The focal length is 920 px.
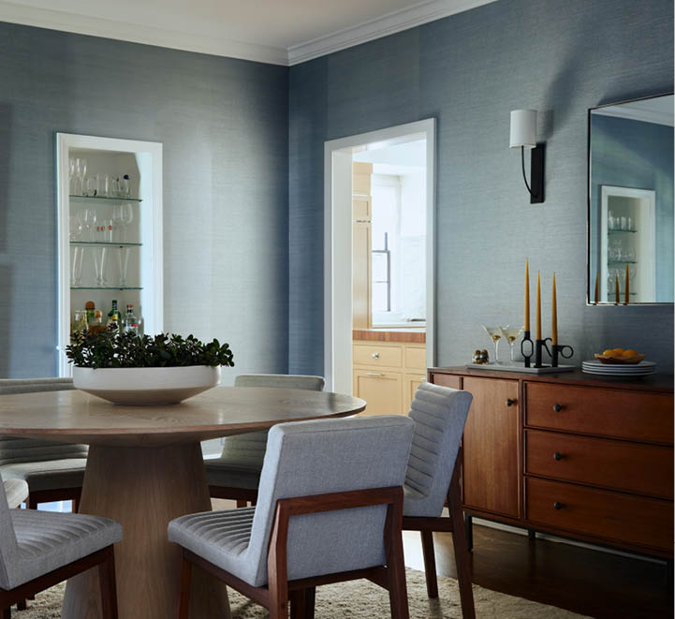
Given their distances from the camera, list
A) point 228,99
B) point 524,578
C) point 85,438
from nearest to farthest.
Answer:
point 85,438 < point 524,578 < point 228,99

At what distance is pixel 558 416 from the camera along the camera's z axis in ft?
11.8

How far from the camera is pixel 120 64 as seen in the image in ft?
16.8

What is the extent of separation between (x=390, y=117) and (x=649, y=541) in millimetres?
2711

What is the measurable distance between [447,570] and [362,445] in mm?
1607

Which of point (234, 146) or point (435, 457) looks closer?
point (435, 457)

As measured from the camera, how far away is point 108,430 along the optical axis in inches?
90.4

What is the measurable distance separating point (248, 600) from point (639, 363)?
1719 mm

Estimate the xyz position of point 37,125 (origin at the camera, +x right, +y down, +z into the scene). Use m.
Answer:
(-1.58, -0.97, 4.83)

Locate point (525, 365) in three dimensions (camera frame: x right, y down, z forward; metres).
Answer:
(0.80, 0.24, 3.88)

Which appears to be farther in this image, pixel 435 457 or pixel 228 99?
pixel 228 99

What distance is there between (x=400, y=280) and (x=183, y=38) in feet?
12.0

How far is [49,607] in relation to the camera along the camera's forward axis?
315cm

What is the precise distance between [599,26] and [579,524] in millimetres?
2094

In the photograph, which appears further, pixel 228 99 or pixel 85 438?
pixel 228 99

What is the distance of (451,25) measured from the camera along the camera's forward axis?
466 centimetres

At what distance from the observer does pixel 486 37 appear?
447 centimetres

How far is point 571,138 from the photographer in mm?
4059

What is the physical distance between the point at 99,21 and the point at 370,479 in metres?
3.68

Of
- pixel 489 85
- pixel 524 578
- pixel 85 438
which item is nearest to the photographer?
pixel 85 438

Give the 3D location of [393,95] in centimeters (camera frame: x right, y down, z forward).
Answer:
(31, -117, 502)

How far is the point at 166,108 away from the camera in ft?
17.3

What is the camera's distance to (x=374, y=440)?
86.0 inches
